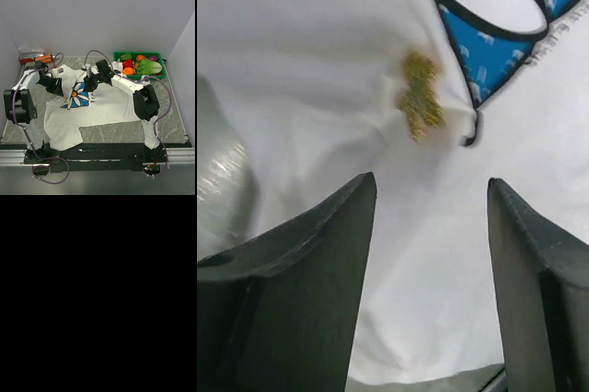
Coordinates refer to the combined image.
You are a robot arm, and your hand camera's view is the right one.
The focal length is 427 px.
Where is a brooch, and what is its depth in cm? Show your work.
Location: (419, 96)
Endpoints: (415, 49), (422, 137)
Size in the image = √((422 − 415)² + (137 − 49)²) = 88 px
True size ≈ 4.3 cm
Distance from the camera = focal length × true size ÷ size in the image = 427 × 4.3 ÷ 88 = 20.9 cm
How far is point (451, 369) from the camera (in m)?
0.335
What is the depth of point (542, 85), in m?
0.267
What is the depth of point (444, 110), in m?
0.206
